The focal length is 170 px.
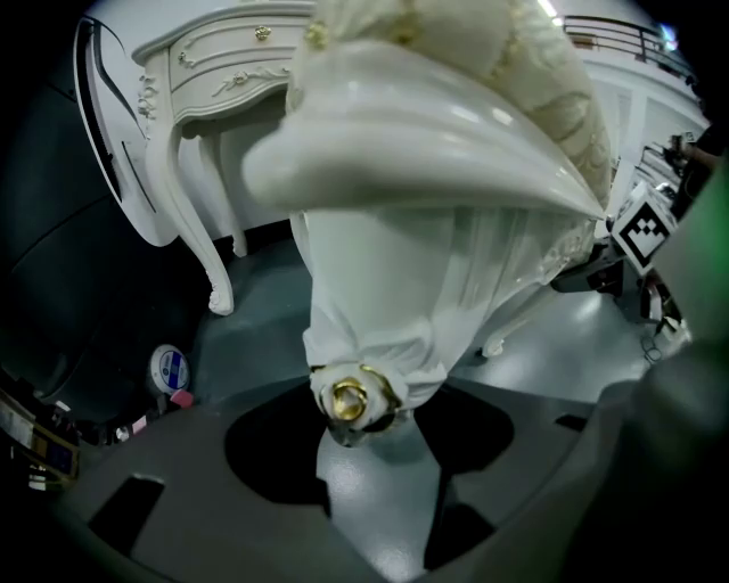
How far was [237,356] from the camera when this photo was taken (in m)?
0.336
